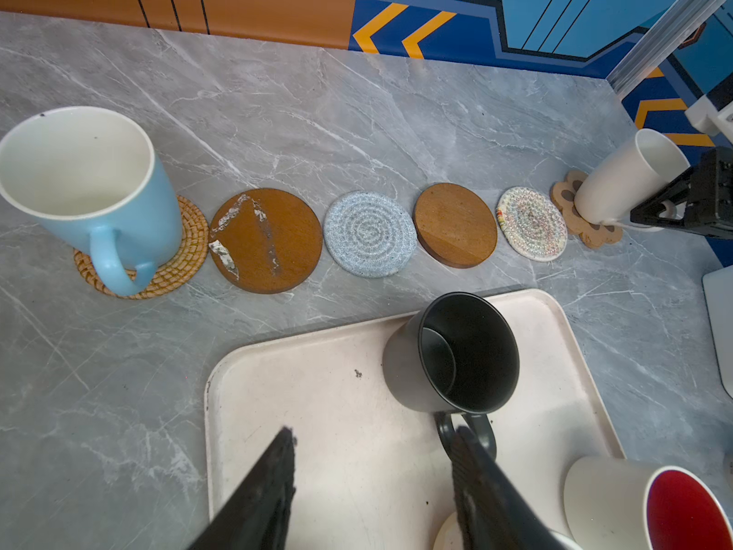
1. Find the depth of the rattan coaster near (177, 272). [millimetres] Roughly is fine. Leave out the unit.
284
2. How big is the sideways gap from the hand to the light blue cup near (79, 173), and which way? [millimetres] Roughly is fine. Leave out the unit. Positive means right.
-220
3. the 3d offset from hand to the tray near (372, 463) in hand frame
[millimetres] Roughly is fine. Leave out the unit. Use signs: + is right and up and forward.
+0, -172, +107
4. distance gripper fingertips→the black mug near (451, 363)? [millimetres] Roughly is fine. Leave out the unit.
232
